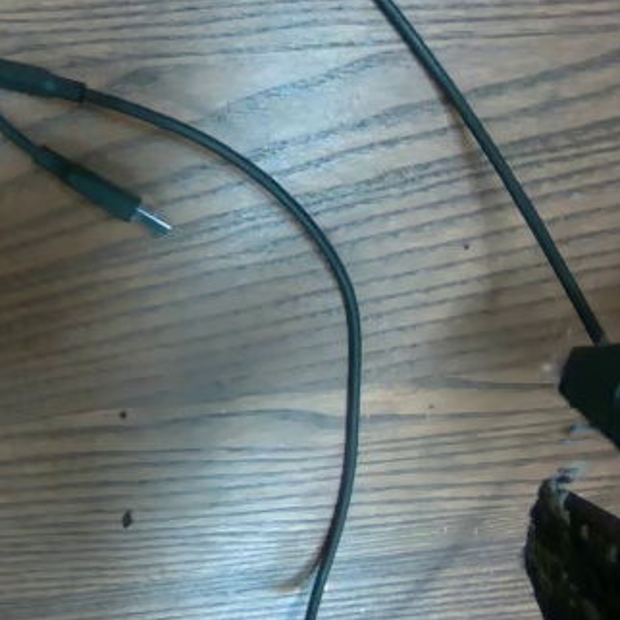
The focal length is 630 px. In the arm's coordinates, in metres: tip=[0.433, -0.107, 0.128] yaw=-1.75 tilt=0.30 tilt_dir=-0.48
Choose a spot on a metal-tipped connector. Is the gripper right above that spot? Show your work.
Metal-tipped connector: pixel (143, 216)
Where the gripper would land: (196, 325)
Error right in the picture ≈ -0.018 m
Error up in the picture ≈ 0.038 m
Picture right, in the arm's axes = (cos(yaw), sin(yaw)) = (cos(-1.75), sin(-1.75)) = (-0.178, -0.984)
Picture up, in the arm's axes = (-sin(yaw), cos(yaw)) = (0.984, -0.178)
Move = error right × picture right + error up × picture up = -0.018 × (-0.178, -0.984) + 0.038 × (0.984, -0.178) = (0.041, 0.011) m
New position = tip + move = (0.433, -0.107) + (0.041, 0.011) = (0.474, -0.096) m
Distance to move = √(0.041² + 0.011²) = 0.042 m
Lined up (within 0.02 m)? 0.042 ≥ 0.02, so no
